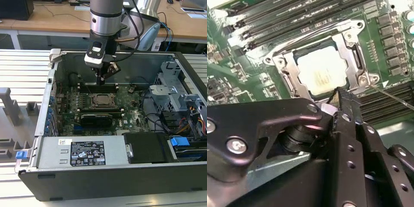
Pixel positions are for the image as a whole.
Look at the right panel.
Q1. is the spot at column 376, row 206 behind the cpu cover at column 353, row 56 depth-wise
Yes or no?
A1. No

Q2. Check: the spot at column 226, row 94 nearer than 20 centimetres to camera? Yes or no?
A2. No

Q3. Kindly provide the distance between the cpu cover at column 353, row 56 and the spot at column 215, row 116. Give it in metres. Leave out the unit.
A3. 0.163

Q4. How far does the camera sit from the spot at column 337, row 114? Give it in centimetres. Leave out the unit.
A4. 12.3

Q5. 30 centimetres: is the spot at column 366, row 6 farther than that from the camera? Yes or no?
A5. No

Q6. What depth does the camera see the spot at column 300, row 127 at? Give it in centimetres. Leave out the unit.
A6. 10.6

